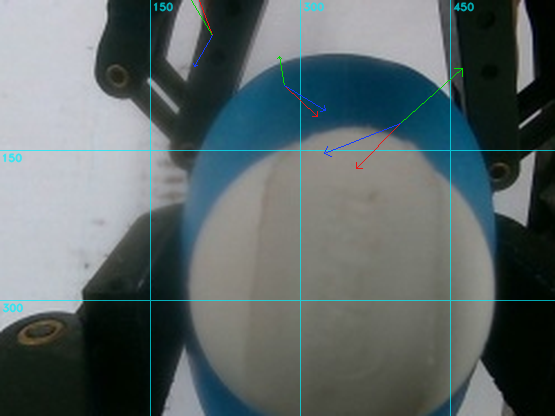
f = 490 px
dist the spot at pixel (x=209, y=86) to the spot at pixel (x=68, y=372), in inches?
2.5
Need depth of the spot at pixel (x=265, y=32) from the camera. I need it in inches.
13.3
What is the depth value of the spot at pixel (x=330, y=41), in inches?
13.1
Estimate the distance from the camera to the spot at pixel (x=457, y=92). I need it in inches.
4.0
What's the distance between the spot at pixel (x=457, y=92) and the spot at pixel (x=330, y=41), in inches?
9.8
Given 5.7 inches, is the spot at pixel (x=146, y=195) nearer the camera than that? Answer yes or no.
no
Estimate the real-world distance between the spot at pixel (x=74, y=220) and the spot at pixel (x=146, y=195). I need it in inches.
2.2
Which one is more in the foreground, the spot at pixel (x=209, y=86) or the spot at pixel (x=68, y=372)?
spot at pixel (x=68, y=372)
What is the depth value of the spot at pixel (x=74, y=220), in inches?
13.5
